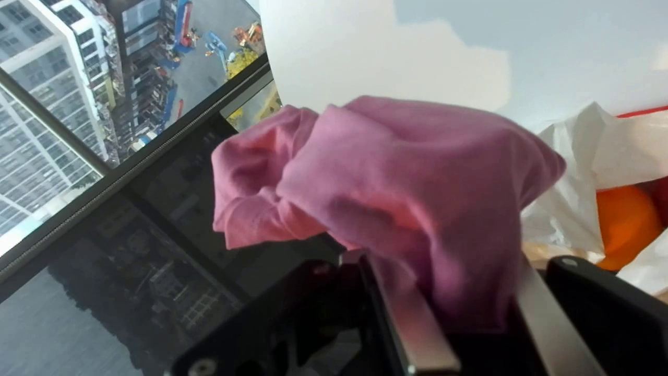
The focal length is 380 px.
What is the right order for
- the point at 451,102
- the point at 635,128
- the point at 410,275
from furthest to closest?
the point at 451,102 > the point at 635,128 > the point at 410,275

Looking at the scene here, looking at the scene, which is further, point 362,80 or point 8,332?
point 8,332

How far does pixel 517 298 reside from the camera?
9.8 centimetres

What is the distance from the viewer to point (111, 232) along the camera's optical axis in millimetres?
1066

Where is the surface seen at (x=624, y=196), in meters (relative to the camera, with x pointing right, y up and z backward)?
(0.218, -0.005, -0.289)

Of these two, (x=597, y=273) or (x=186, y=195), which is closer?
(x=597, y=273)

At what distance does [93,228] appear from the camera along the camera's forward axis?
104.8cm

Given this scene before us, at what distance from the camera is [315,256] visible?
1289 millimetres

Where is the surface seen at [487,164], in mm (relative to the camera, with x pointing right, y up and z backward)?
(42, 7, -106)

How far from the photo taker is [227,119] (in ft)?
4.155

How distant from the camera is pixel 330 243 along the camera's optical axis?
4.305 feet

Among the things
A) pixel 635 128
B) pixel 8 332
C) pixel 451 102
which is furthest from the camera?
pixel 8 332

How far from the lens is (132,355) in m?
1.047

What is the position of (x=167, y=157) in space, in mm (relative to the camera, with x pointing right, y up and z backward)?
(-509, 97, -1161)

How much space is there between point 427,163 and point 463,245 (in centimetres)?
2.4

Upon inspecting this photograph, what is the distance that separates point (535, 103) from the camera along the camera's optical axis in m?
0.347

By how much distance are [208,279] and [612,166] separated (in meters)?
1.096

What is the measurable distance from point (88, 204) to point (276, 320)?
1.155 m

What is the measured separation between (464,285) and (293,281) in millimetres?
47

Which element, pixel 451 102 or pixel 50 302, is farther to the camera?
pixel 50 302

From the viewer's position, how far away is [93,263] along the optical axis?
1.038 metres

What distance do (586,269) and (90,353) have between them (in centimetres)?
121.9

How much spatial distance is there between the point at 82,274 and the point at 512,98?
111.8 cm
